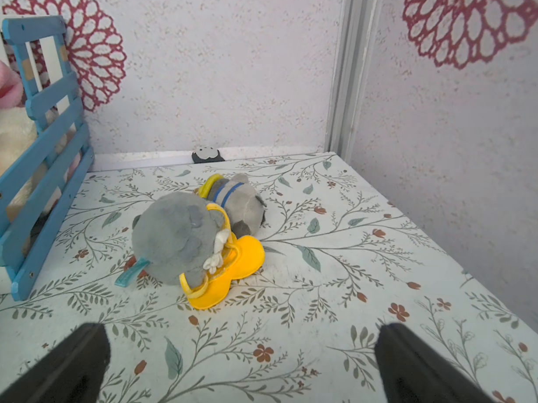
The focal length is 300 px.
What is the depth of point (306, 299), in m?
0.27
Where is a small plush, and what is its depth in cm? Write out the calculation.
Pixel: (232, 193)
Edge pixels: (213, 175), (260, 226)
Size in pixels = sqrt((260 - 213)^2 + (226 - 175)^2) = 69 px
Actual size: about 8.1 cm
Depth = focal length * actual size / size in pixels = 300 * 8.1 / 69 = 35.2 cm
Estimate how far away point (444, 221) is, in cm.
37.8
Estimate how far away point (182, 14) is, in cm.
45.6
